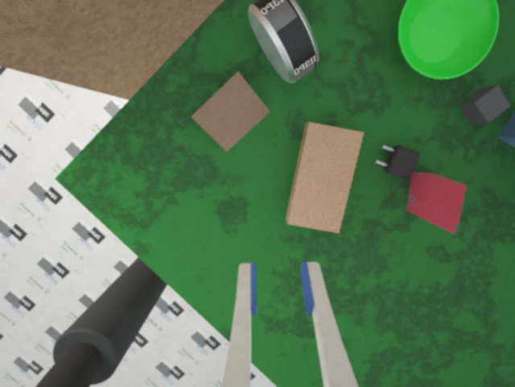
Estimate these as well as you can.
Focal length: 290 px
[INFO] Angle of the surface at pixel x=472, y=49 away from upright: 47°
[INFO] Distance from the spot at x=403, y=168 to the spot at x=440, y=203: 0.060 metres
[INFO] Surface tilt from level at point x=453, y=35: 0°
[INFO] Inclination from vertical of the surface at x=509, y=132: 0°
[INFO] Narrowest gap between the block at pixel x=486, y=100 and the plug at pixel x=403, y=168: 0.073 metres
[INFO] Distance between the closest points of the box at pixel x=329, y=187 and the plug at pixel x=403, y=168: 0.027 metres
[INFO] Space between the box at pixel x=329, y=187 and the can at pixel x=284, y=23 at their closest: 0.046 metres
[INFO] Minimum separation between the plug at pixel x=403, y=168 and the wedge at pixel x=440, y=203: 0.008 metres
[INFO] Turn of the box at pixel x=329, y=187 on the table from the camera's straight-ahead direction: 9°
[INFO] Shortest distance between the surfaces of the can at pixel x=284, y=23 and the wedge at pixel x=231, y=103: 0.034 metres
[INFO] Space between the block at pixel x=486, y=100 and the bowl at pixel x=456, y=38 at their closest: 0.032 metres
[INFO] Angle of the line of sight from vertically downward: 11°
